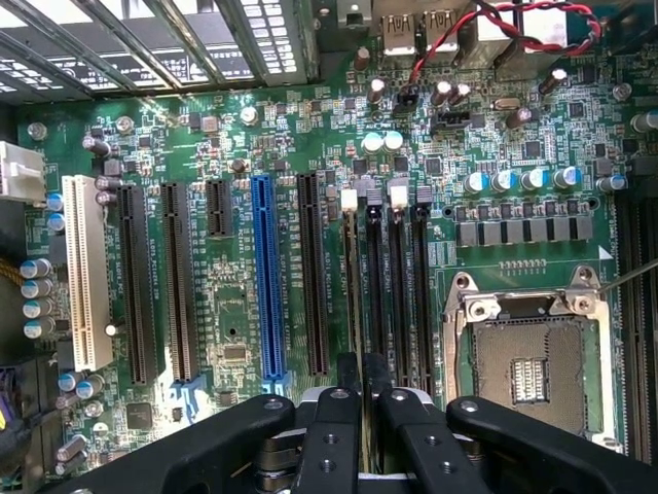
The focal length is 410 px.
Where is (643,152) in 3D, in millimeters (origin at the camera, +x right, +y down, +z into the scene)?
(146, -46, 185)

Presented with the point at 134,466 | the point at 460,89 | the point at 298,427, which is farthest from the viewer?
the point at 460,89

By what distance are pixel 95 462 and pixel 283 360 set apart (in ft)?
0.35

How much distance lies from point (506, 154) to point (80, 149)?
20.0 centimetres

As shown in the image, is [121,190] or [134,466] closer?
[134,466]

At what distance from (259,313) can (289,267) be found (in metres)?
0.03

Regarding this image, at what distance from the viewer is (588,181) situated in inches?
7.30

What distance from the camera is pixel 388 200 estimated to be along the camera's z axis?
0.19m

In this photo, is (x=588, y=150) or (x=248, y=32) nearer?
(x=248, y=32)

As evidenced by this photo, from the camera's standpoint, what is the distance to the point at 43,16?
128 millimetres

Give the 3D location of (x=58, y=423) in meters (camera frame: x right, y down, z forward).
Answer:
(-0.128, 0.081, 0.189)

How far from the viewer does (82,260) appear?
177mm

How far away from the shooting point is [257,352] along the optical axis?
0.19 metres

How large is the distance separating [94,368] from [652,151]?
271mm

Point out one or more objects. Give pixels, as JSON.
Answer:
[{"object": "ram", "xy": [355, 283]}]

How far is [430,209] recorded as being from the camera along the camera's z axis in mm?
177

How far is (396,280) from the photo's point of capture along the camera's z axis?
18.5 cm

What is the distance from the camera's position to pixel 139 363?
0.598 ft
